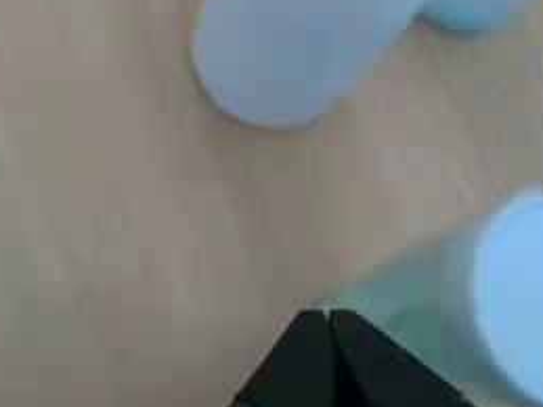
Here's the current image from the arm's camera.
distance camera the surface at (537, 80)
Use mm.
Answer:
around 169 mm
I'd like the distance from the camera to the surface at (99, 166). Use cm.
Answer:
around 13.4 cm
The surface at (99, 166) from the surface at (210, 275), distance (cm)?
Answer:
around 3.0 cm
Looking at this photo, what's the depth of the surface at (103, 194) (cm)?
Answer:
around 13.3 cm
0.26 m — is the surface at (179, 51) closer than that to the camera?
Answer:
yes
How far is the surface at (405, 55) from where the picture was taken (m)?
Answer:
around 0.160 m
